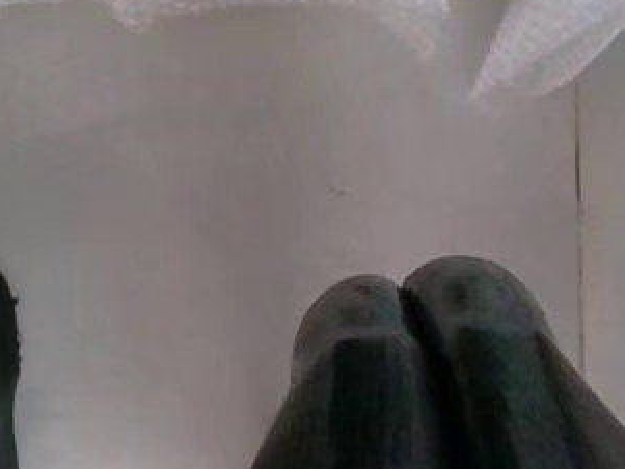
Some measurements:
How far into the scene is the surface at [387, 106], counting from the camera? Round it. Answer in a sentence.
The camera is 65cm from the surface at [387, 106].
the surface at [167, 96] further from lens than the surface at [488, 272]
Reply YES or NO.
YES.
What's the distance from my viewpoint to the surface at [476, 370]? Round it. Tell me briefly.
Estimated at 7cm.
